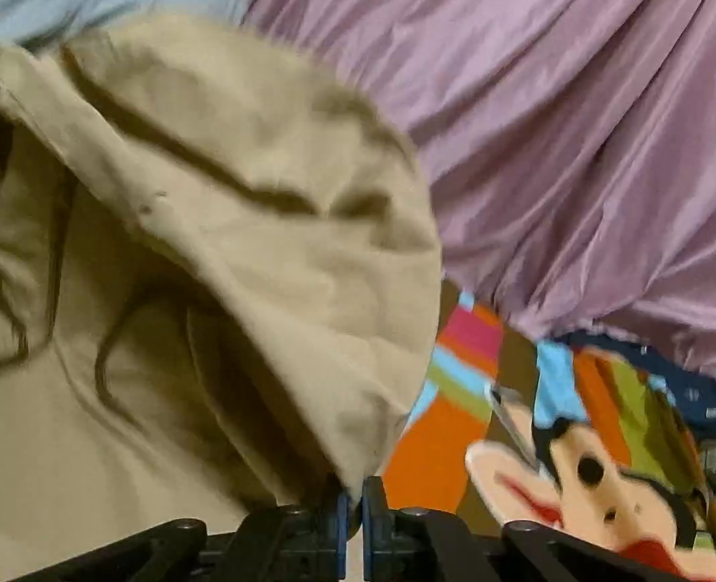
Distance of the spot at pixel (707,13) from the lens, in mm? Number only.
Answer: 851
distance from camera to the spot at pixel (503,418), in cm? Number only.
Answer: 49.6
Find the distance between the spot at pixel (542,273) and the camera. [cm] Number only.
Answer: 107.5
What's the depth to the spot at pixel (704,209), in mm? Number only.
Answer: 934
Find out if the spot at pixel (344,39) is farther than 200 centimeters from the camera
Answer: no
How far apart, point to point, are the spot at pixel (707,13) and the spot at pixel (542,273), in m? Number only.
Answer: 0.819
